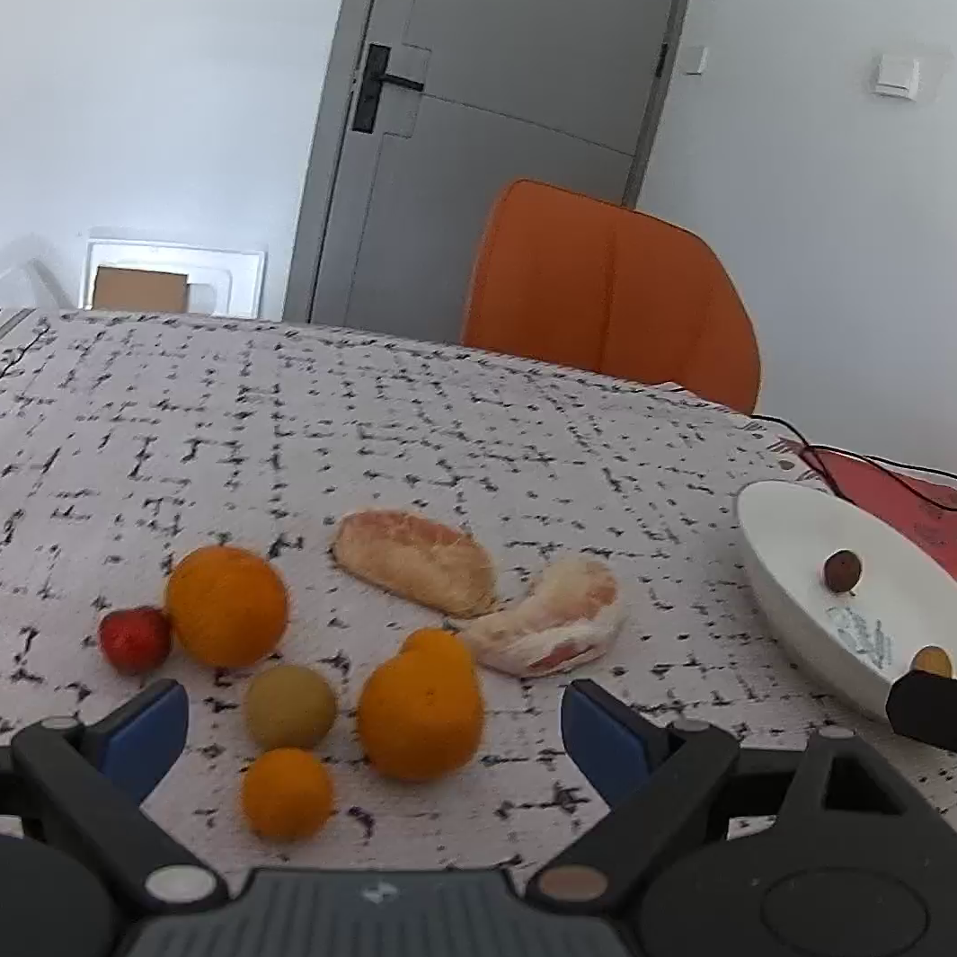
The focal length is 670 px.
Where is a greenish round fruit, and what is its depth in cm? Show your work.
Location: (291, 705)
Opposite edges: (242, 708), (338, 705)
Size in the image = sqrt((338 - 242)**2 + (708 - 705)**2) = 96 px
Real size ~ 2.8 cm
Depth = focal length * real size / size in the image = 670 * 2.8 / 96 = 19.5 cm
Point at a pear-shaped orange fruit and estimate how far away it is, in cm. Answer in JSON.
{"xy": [421, 708], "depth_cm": 18.1}
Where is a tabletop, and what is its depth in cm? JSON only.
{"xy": [296, 434], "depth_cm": 35.6}
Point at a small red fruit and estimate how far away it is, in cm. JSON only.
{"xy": [134, 638], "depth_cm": 19.3}
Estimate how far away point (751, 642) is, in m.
0.283
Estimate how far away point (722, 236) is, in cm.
126.2
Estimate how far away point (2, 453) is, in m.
0.288
